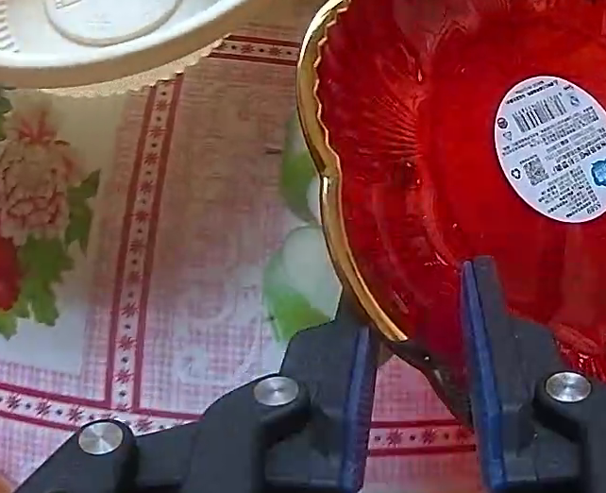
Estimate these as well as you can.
### Next, the distance between the point at 93,232 and the point at 82,351. Use mm.
About 35 mm.

### Who is nearer to the camera, the red gold-rimmed plate @ 570,93 or the point at 209,59? It may not be in the frame, in which case answer 'unknown'.
That would be the red gold-rimmed plate @ 570,93.

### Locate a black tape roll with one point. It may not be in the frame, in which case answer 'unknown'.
unknown

### how far between the point at 9,159 and the point at 594,70
Use mm.
It comes to 186 mm.

### Give the pixel coordinates of the floral cloth. It may not be in the frame, in which case answer 'unknown'.
70,263

